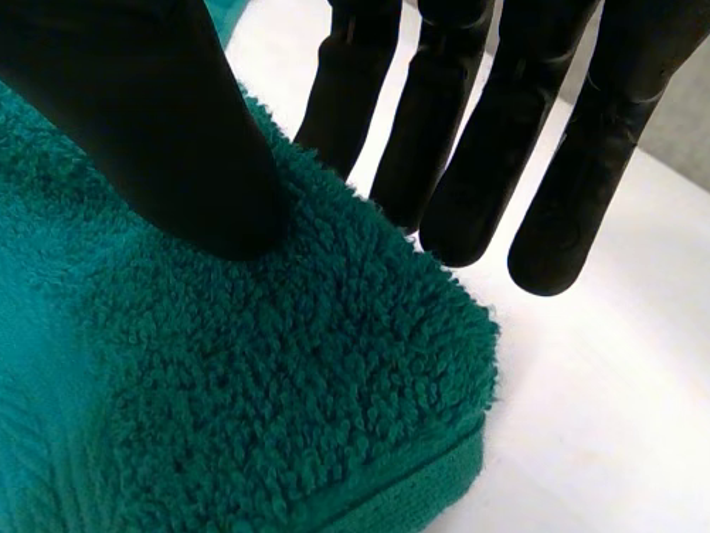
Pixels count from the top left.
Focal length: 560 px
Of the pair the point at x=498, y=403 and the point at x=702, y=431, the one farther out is the point at x=702, y=431.
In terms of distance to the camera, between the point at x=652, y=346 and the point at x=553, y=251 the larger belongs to the point at x=652, y=346.
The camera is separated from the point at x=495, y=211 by 12.8 centimeters.
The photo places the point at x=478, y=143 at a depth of 12.7 centimeters.
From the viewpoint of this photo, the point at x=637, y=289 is 32.4 centimeters away.
